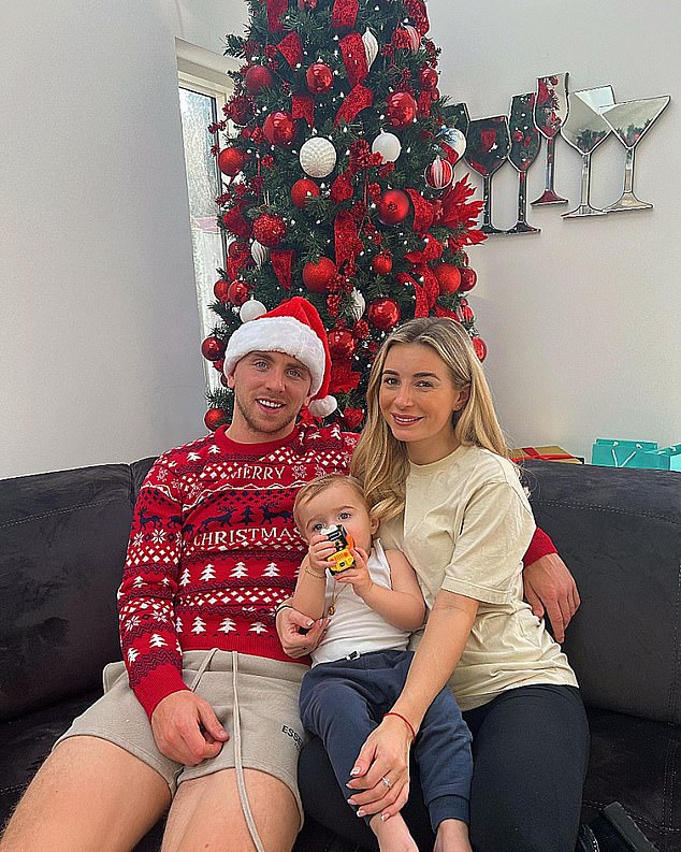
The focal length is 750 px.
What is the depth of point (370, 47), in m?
2.170
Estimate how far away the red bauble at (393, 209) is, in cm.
222.9
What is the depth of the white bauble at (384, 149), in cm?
219.5
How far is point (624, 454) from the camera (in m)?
2.865
